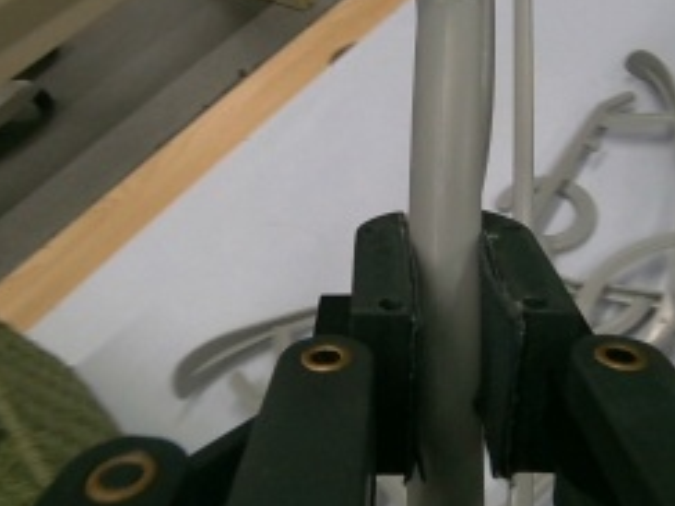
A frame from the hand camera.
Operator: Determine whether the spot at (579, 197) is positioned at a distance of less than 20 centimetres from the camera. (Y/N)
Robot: N
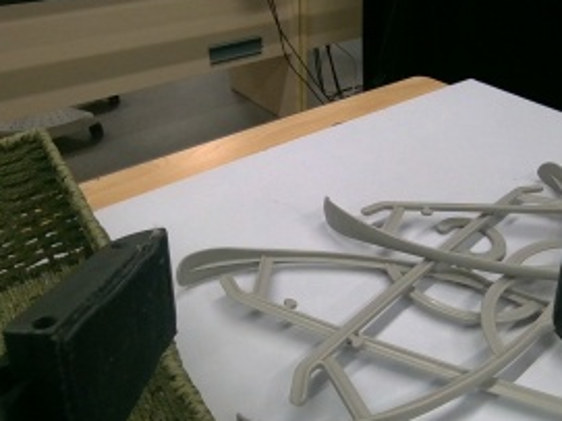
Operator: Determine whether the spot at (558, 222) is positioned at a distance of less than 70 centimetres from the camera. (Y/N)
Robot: Y
